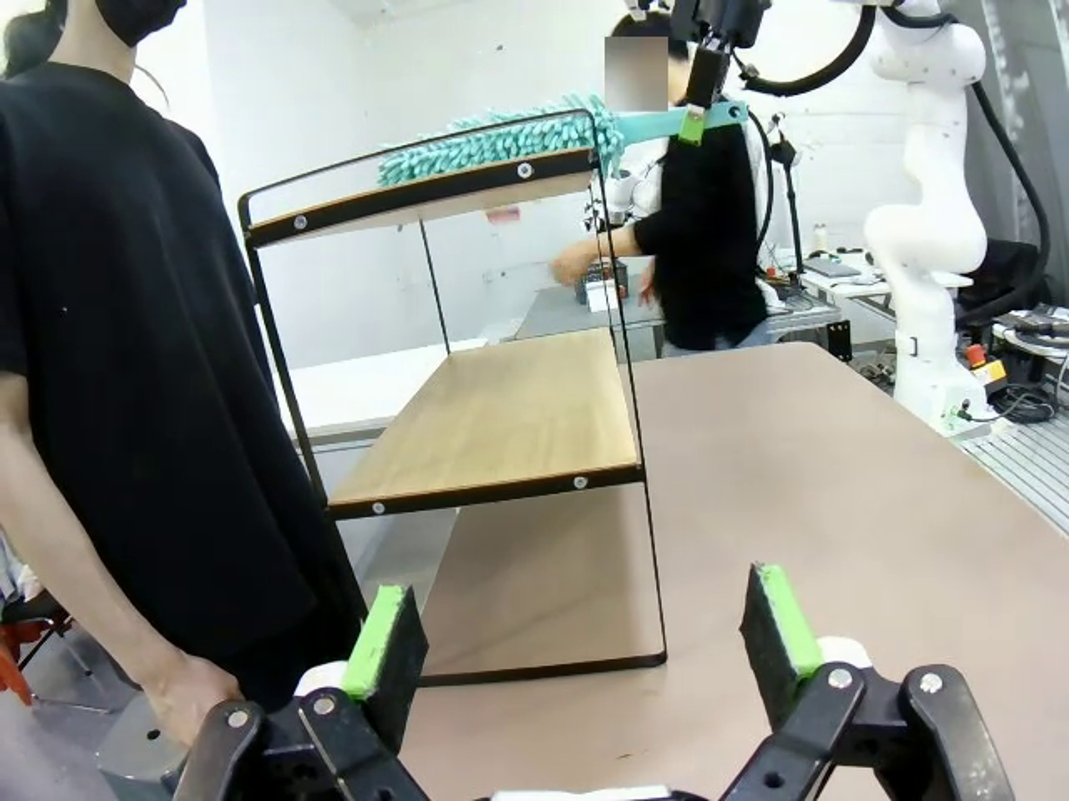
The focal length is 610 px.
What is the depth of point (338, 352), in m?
2.37
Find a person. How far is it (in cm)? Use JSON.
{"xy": [117, 336], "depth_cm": 43.0}
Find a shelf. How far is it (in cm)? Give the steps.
Position in the image: (500, 419)
Opposite edges: (376, 438), (627, 402)
Apparent size = sqrt((627 - 376)^2 + (438 - 402)^2) = 254 px
Actual size ≈ 19.6 cm
Depth = focal length * actual size / apparent size = 610 * 19.6 / 254 = 47.1 cm
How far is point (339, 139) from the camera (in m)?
2.63
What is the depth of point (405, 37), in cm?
294.0
